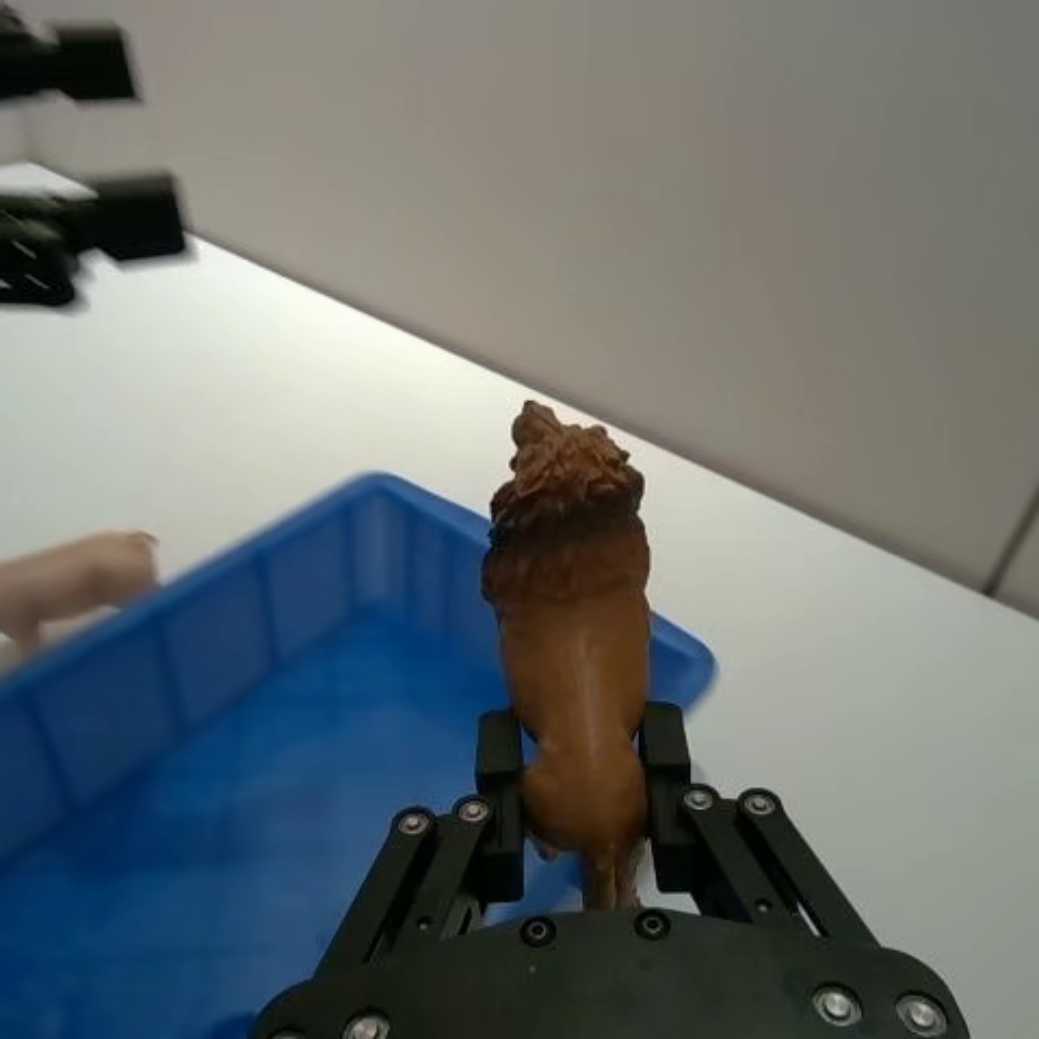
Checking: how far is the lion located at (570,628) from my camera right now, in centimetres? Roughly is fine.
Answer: Roughly 16 centimetres from the viewpoint.
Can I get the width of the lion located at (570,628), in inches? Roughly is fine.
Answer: I'd say 1 inch.
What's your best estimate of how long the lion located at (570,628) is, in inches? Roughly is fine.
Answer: around 3 inches
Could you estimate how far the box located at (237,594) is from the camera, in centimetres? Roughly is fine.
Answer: Around 33 centimetres.
